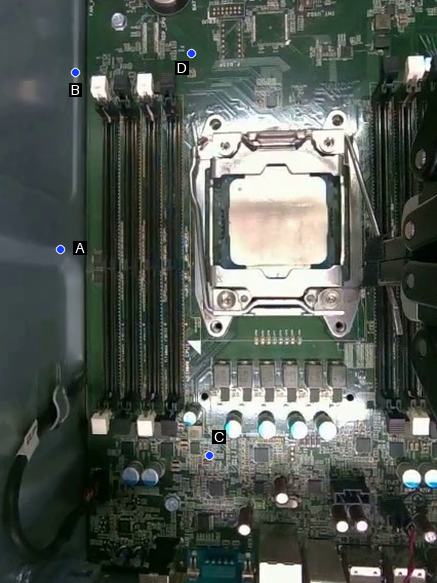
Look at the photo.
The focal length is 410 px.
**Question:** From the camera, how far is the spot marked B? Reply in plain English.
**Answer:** The distance between the lens and the spot marked B is 19.1 cm.

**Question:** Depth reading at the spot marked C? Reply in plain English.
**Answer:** From the lens, the spot marked C is about 19.2 cm away.

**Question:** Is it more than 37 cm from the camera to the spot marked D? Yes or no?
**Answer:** No

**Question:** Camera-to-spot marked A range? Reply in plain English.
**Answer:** Looking through the camera, the spot marked A is about 17.9 cm away.

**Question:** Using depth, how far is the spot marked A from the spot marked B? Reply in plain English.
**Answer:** The spot marked A and the spot marked B sit about 8.6 cm from each other.

